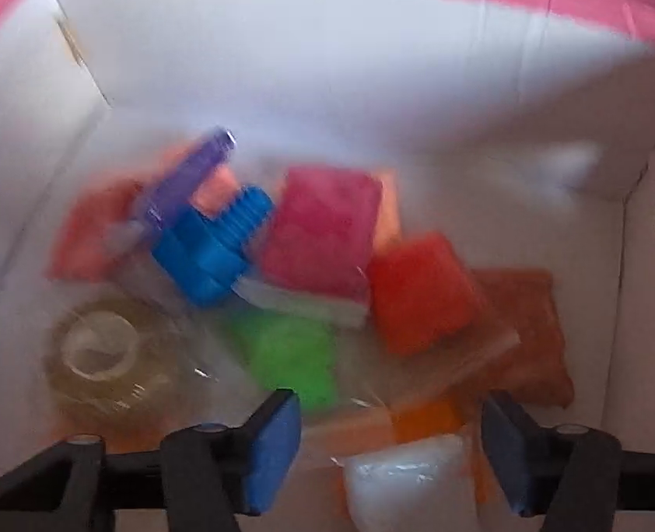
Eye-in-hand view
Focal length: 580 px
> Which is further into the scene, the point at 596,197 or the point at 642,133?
The point at 596,197.
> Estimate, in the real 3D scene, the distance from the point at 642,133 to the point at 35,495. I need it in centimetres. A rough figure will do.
26 centimetres.
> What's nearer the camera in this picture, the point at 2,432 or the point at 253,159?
The point at 2,432.
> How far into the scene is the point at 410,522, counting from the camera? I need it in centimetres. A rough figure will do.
19 centimetres.
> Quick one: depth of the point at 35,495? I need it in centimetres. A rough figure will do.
8 centimetres.
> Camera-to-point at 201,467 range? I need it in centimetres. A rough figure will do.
8 centimetres.
